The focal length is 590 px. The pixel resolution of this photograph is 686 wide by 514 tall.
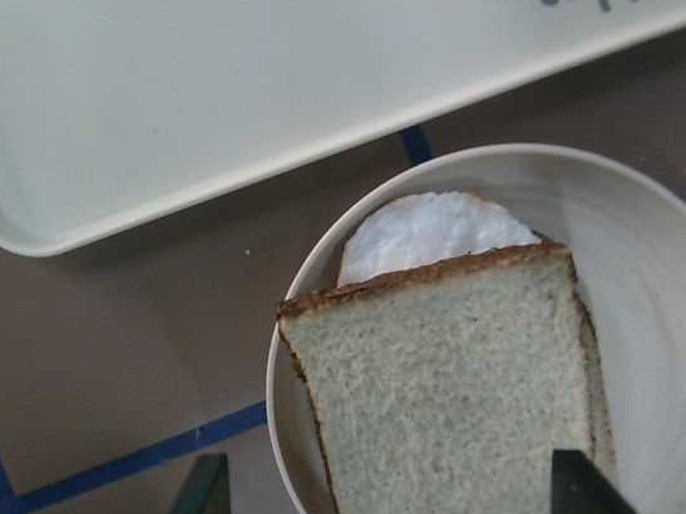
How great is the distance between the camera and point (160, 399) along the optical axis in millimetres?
271

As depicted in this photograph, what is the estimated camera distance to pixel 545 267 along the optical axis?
0.684 ft

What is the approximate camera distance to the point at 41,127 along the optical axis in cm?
26.5

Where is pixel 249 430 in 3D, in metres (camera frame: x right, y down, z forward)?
(-0.043, 0.080, 0.270)

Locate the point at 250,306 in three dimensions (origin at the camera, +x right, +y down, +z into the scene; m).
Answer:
(-0.041, 0.022, 0.266)

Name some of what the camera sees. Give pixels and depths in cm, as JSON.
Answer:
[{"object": "bread", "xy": [455, 397], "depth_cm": 22.0}]

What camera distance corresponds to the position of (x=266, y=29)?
0.256 m

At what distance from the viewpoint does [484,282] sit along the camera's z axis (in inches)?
8.24

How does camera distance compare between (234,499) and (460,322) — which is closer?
(460,322)

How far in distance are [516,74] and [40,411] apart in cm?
26.3

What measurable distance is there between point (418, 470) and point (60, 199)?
0.194 m

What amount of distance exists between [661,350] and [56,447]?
10.81 inches

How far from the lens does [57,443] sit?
0.905 feet

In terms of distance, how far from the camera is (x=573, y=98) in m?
0.251

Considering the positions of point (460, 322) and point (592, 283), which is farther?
point (592, 283)

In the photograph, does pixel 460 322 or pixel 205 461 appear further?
pixel 460 322

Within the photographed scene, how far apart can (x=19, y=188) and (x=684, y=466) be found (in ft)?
1.028

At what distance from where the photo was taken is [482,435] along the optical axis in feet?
0.730
